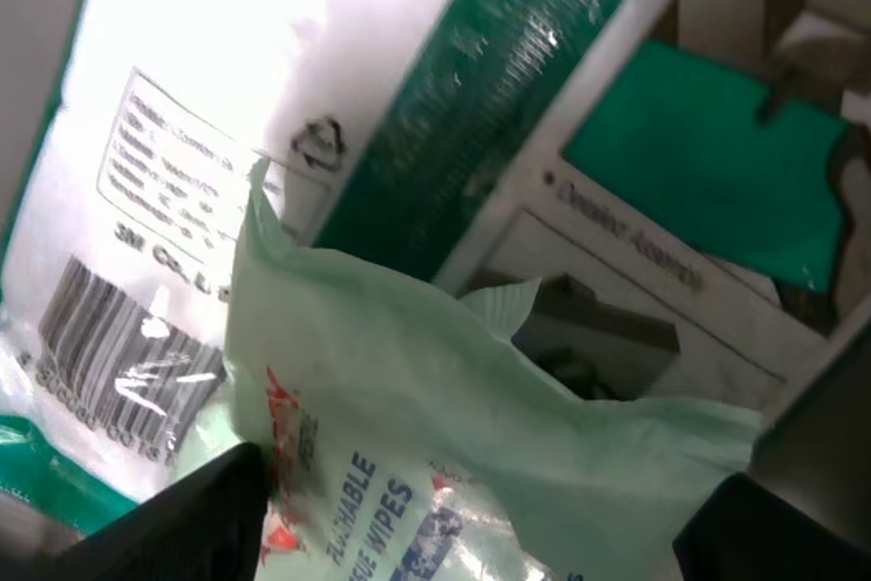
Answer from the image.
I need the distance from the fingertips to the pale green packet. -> 2.2 centimeters.
